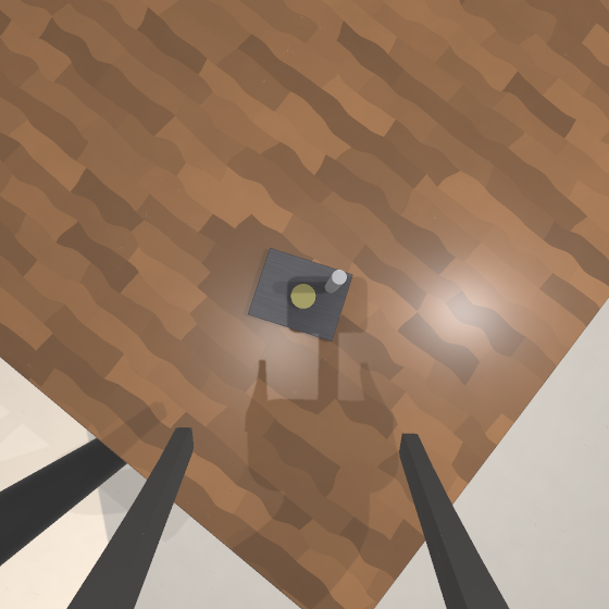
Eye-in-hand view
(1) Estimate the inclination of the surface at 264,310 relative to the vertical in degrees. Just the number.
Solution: 90
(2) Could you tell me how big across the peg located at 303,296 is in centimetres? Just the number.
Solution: 2.1
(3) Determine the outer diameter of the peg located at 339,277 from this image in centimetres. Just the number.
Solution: 1.0
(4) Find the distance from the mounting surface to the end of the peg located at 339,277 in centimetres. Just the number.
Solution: 6.8
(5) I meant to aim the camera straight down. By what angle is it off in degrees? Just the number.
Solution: 3
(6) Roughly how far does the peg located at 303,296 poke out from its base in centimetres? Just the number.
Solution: 0.7
